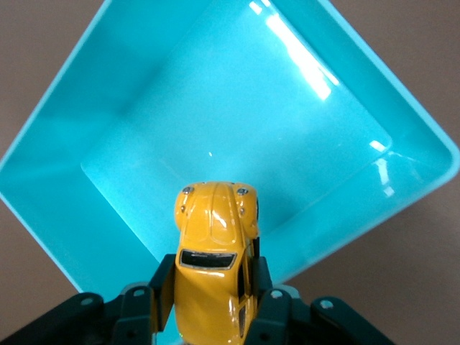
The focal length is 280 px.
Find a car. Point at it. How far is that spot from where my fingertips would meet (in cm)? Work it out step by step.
Where the fingertips would meet: pixel (214, 280), depth ≈ 16.4 cm
Car: pixel (212, 259), depth ≈ 14.0 cm
Forward = object depth - fingertip depth = 14.0 - 16.4 = -2.4 cm
Right of the fingertips ≈ 0.0 cm
Down from the fingertips ≈ -2.0 cm
Distance = √(forward² + right² + down²) = √((-2.4)² + 0.0² + (-2.0)²) = 3.1 cm
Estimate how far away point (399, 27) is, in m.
0.237
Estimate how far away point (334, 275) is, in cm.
30.2
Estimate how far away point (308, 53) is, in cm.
26.1
